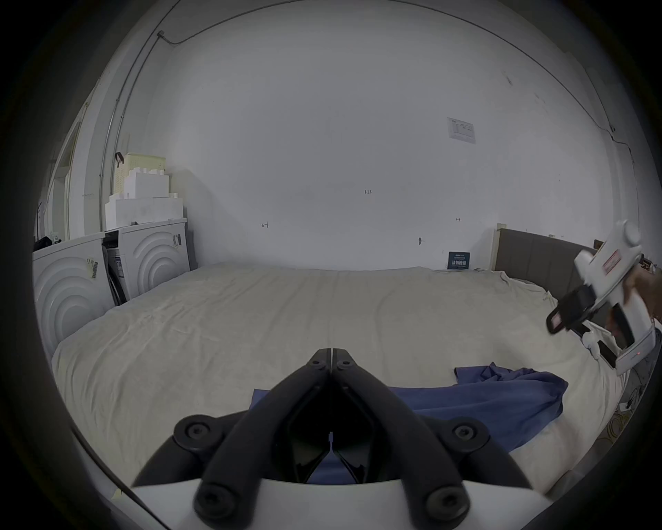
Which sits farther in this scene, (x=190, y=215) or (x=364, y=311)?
(x=190, y=215)

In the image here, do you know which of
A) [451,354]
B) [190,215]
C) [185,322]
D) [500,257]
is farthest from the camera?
[190,215]

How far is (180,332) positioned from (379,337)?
565 millimetres

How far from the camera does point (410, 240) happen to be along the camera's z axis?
113.8cm

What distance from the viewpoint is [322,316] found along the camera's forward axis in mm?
589

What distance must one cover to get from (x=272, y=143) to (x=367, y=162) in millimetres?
613

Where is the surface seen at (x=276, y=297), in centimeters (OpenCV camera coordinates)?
(-21.0, 12.2, 72.2)

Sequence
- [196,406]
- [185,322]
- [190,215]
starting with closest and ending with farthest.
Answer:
[196,406] < [185,322] < [190,215]

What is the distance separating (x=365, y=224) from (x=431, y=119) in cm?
85.5

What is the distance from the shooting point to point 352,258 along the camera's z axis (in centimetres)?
119.2

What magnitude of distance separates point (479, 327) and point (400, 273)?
57.3cm

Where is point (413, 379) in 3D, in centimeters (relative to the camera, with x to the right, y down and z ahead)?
(16.8, 23.3, 33.5)

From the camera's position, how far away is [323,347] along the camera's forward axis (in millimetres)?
445

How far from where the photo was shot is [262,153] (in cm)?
107.0

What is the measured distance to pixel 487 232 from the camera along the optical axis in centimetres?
106.9

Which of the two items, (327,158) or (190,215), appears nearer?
(327,158)

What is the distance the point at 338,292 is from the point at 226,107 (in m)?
1.51

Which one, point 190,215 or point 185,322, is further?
point 190,215

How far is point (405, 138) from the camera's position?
3.227 ft

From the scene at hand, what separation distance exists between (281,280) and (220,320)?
1.364 feet

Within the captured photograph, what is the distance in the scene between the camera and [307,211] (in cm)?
114.6

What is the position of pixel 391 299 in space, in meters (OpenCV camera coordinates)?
(0.226, 0.126, 0.706)

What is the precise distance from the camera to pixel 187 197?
3.852 feet
